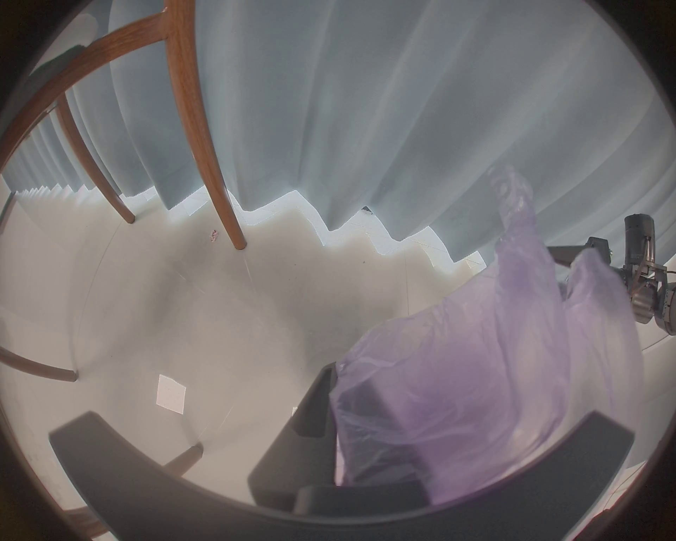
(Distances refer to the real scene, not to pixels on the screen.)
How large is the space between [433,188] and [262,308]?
39.1cm

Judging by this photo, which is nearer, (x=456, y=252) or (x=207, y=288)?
(x=207, y=288)

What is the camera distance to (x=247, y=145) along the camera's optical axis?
0.234 m

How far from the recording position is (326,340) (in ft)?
1.129

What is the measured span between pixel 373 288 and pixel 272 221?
0.938ft

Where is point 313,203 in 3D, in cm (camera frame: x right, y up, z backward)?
(-5.6, 15.5, -40.5)

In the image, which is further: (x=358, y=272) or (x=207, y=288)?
(x=358, y=272)

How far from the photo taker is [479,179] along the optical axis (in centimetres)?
31.8

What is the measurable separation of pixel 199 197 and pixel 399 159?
478 millimetres

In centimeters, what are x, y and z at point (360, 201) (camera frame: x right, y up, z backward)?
(4.8, 15.1, -38.2)

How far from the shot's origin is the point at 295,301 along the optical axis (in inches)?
14.12

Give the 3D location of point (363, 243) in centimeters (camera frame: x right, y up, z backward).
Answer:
(6.5, 7.0, -45.8)

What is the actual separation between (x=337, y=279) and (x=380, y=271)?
11.3 cm

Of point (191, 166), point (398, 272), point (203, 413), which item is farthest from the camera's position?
point (398, 272)

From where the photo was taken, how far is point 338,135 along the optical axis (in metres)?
0.250

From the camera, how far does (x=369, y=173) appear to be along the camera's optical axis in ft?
0.964

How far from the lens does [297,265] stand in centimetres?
39.0

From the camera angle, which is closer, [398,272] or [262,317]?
[262,317]

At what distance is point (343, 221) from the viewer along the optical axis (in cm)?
40.1

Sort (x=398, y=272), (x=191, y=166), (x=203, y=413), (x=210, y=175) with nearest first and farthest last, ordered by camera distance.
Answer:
(x=210, y=175) < (x=203, y=413) < (x=191, y=166) < (x=398, y=272)

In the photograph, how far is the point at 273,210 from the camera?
16.65 inches

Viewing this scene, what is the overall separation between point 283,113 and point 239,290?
327mm

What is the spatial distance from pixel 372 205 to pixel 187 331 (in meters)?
0.489
